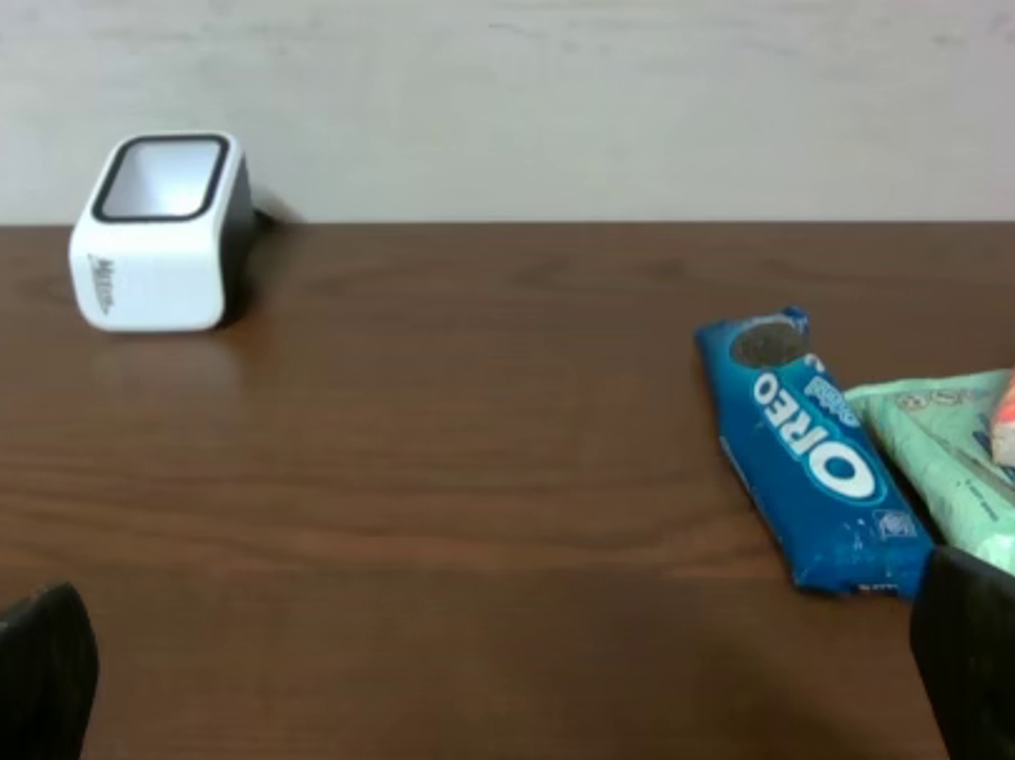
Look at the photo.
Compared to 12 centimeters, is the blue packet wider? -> No.
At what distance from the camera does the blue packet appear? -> 31.3 centimeters.
